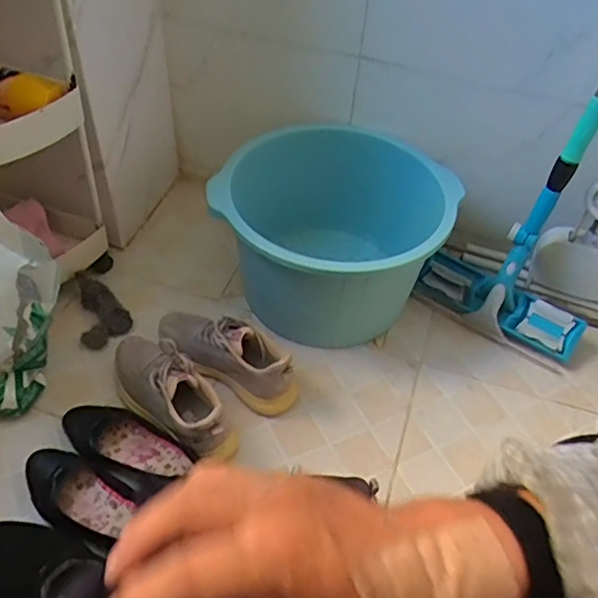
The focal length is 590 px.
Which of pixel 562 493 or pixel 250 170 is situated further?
pixel 250 170

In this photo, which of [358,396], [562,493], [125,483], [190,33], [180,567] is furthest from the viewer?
[190,33]

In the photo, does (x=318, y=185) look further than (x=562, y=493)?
Yes

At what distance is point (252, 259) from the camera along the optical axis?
34.99 inches

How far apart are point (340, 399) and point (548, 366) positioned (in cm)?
35.7

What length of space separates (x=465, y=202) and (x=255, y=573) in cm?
99.6

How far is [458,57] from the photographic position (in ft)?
2.924

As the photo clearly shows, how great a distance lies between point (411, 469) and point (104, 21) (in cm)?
77.7

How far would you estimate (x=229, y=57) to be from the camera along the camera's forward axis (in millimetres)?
1073

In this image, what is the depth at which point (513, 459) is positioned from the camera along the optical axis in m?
0.323

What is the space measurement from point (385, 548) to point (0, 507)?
0.658m

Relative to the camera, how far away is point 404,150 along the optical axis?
38.27 inches

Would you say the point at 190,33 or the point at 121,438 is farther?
the point at 190,33

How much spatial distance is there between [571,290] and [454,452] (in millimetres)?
425

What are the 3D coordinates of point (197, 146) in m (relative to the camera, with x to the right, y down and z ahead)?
(-0.207, -0.309, 1.195)

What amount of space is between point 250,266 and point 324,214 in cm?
25.1

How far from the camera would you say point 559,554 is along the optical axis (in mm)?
272

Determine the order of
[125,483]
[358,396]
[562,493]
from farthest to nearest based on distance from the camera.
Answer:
1. [358,396]
2. [125,483]
3. [562,493]

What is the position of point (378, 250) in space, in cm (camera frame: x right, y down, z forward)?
(14.7, -9.0, 108.6)

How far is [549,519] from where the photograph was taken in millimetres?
278

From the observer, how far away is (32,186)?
105.1 centimetres

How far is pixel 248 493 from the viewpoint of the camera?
0.914 ft

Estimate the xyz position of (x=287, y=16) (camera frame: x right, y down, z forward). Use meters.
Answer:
(-0.019, -0.482, 1.003)
